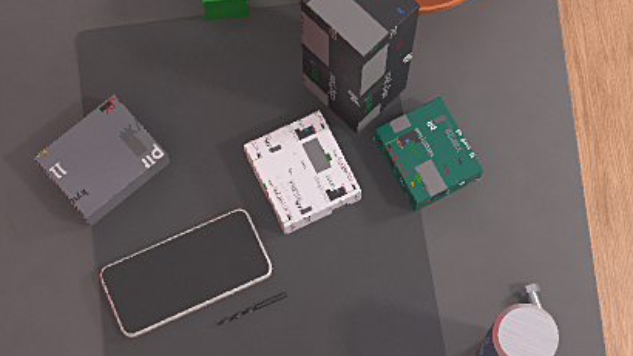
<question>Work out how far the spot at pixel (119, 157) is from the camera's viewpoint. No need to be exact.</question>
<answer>Approximately 119 cm.</answer>
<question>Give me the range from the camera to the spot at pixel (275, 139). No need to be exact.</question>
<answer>Approximately 120 cm.</answer>
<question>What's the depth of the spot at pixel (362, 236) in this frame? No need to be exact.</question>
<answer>Approximately 120 cm.</answer>
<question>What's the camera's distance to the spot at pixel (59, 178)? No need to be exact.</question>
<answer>Approximately 118 cm.</answer>
